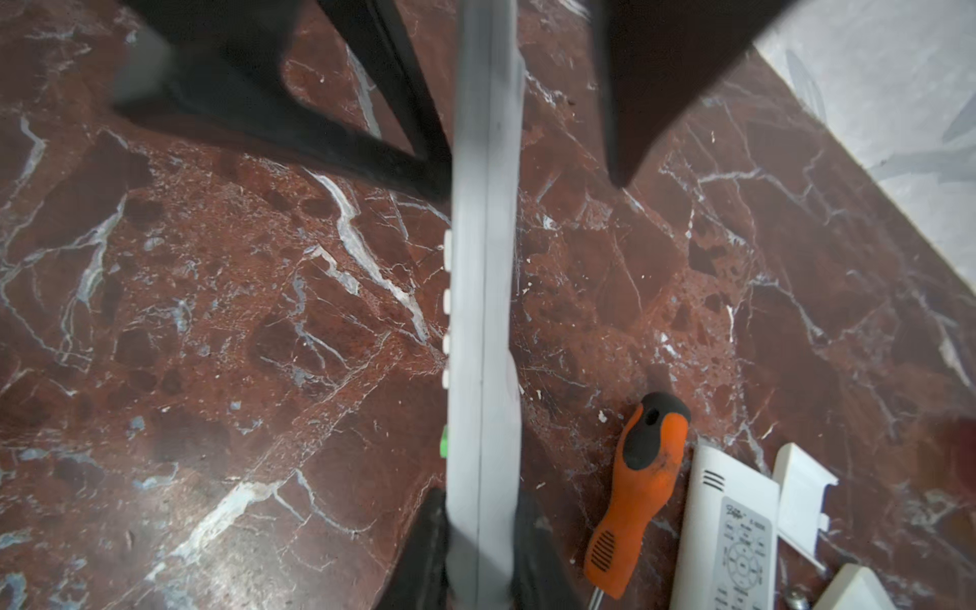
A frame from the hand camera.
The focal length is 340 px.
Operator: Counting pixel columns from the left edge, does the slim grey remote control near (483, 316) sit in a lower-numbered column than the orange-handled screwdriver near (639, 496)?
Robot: yes
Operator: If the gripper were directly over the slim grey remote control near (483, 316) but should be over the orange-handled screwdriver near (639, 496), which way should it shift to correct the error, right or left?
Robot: right
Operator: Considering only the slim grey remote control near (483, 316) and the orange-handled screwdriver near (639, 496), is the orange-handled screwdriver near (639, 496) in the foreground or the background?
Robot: the background
